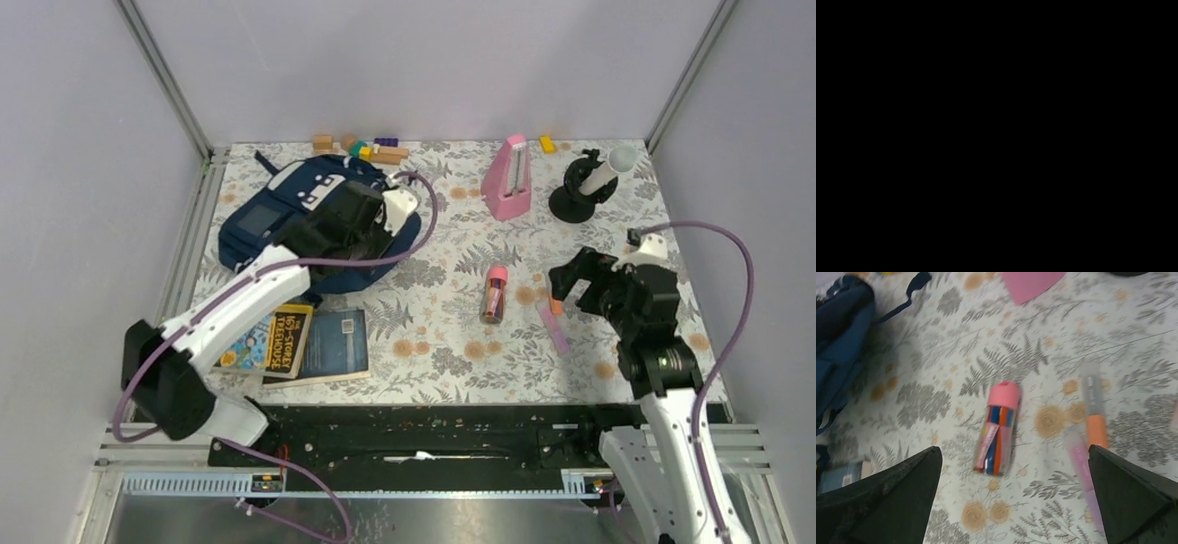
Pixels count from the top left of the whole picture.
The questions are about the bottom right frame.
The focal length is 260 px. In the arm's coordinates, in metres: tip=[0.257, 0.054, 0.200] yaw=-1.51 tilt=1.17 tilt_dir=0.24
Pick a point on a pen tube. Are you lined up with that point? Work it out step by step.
Pen tube: pixel (996, 429)
Where the gripper would land if lowered vertically: (1078, 469)
Error right in the picture: about -0.099 m
Error up in the picture: about 0.054 m
Picture right, in the arm's axes = (cos(yaw), sin(yaw)) = (cos(-1.51), sin(-1.51)) = (0.061, -0.998)
Picture up, in the arm's axes = (-sin(yaw), cos(yaw)) = (0.998, 0.061)
Move = error right * picture right + error up * picture up = -0.099 * (0.061, -0.998) + 0.054 * (0.998, 0.061) = (0.048, 0.102) m
Goal = tip + move = (0.257, 0.054) + (0.048, 0.102) = (0.305, 0.156) m
Distance to move = sqrt(0.048^2 + 0.102^2) = 0.113 m
Lined up (within 0.02 m)? 0.113 >= 0.02, so no
